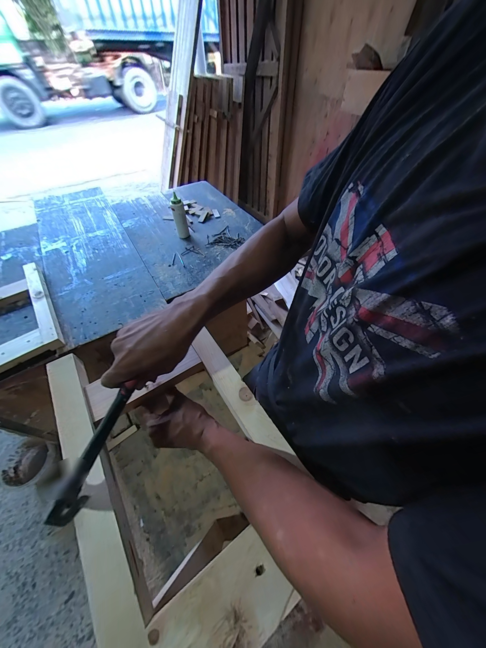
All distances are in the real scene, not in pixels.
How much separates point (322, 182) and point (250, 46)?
2165 millimetres

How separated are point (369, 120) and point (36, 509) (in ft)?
5.529

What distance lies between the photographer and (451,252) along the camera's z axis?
11.3 cm

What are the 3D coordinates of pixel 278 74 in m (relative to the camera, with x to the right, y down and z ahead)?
(0.236, -1.661, 1.474)

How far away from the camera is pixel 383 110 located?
203 mm

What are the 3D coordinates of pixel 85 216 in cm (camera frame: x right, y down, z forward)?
(-77.6, -53.2, 109.4)

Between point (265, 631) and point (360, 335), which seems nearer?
point (360, 335)

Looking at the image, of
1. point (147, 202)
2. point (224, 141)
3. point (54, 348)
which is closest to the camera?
point (54, 348)

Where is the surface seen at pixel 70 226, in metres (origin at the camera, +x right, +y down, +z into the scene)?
(-0.808, -0.454, 1.034)

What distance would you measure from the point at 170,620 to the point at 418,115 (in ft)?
1.630

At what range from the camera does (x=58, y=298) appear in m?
0.769

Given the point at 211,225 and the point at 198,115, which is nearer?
the point at 211,225

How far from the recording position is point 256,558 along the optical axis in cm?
24.4

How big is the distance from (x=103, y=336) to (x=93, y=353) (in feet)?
0.565

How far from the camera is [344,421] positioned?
0.602 feet

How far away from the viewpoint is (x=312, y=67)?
1341mm

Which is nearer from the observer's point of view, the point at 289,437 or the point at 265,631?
the point at 265,631

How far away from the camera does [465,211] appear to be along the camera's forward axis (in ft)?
0.394

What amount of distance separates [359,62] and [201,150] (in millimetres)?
1287

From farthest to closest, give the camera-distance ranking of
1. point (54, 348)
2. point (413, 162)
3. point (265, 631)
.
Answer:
point (54, 348) > point (265, 631) > point (413, 162)

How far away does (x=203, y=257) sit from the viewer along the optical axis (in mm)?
924

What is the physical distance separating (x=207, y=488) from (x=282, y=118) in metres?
2.399

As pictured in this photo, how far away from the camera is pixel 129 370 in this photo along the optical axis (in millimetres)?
269
